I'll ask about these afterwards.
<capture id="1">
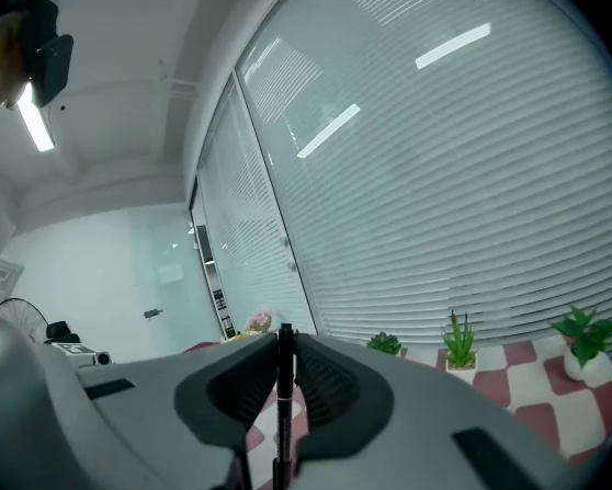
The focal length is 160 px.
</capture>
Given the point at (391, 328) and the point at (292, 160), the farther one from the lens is the point at (292, 160).
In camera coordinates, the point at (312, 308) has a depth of twenty-three inches.
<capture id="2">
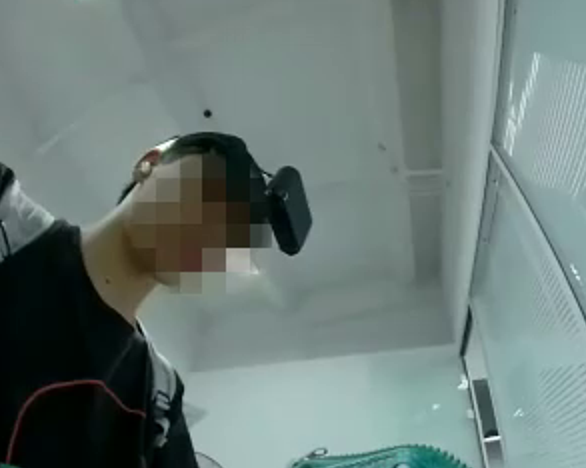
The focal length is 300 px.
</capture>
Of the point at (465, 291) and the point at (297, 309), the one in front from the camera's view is the point at (465, 291).
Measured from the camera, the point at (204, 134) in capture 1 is forty-four inches away.
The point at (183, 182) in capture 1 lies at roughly eighty-three inches from the camera.
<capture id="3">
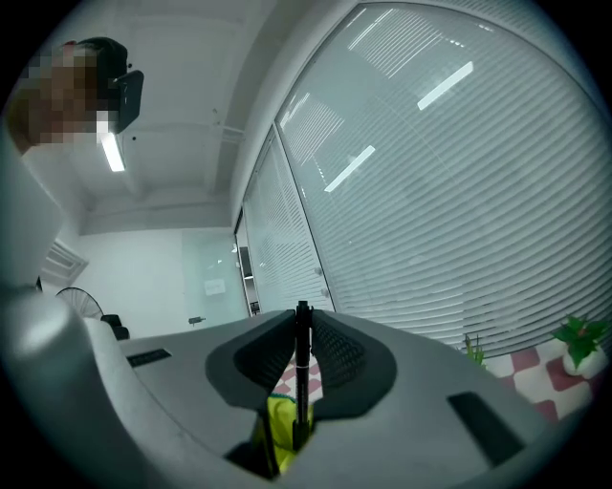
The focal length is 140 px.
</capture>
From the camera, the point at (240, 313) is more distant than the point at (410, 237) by sixty-two inches.
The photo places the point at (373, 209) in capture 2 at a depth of one hundred five inches.
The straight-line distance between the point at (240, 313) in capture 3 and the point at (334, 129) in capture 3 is ninety-three inches.
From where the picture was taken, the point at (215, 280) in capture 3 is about seventy-five inches away.
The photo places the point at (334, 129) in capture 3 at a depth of twenty inches.
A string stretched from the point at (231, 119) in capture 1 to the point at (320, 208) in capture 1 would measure thirty-four inches.
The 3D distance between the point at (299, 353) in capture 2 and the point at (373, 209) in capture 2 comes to sixty-one inches.
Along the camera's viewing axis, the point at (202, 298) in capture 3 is sixty-six inches out.
